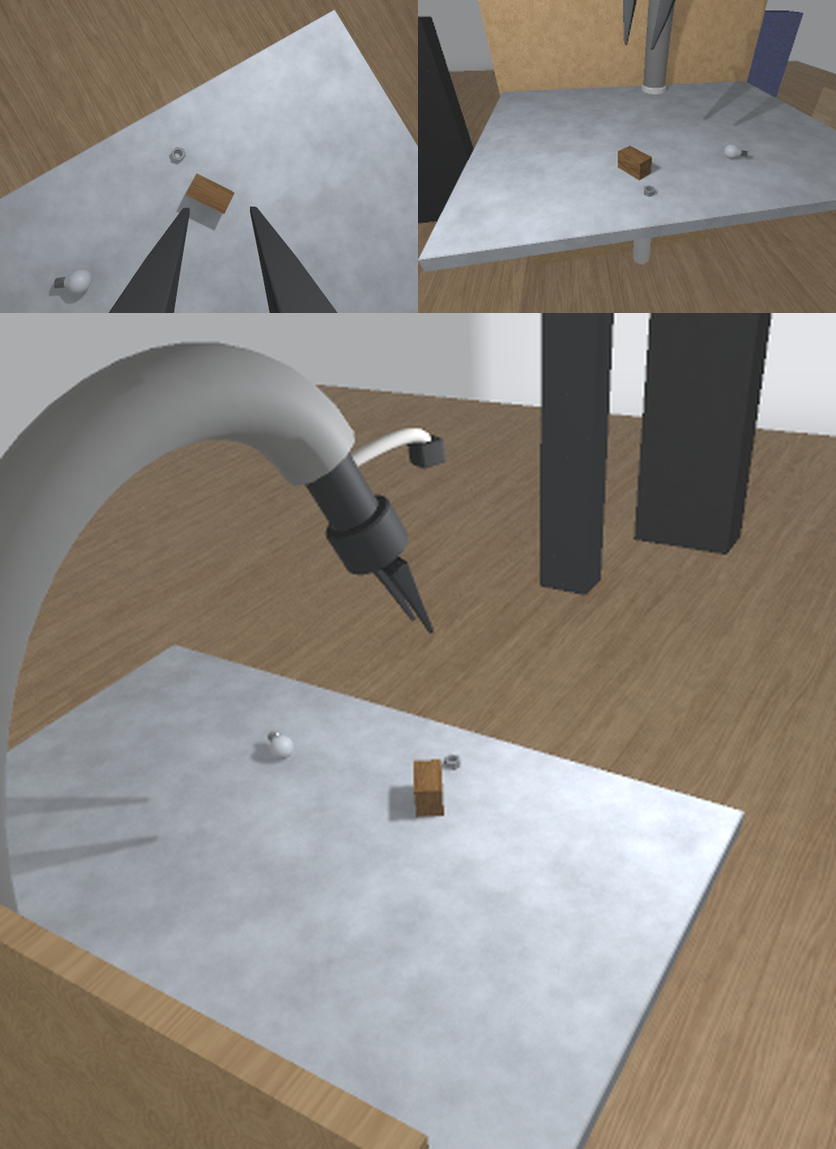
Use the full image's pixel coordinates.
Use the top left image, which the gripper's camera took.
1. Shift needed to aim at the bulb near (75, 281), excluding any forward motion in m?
Adjust 0.198 metres left and 0.196 metres down.
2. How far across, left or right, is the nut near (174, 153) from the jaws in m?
Best guess: 0.068 metres left.
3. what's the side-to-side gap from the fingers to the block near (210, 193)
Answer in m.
0.012 metres left, approximately.
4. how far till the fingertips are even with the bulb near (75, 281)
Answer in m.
0.131 metres forward.
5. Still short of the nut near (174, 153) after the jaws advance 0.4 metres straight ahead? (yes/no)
no
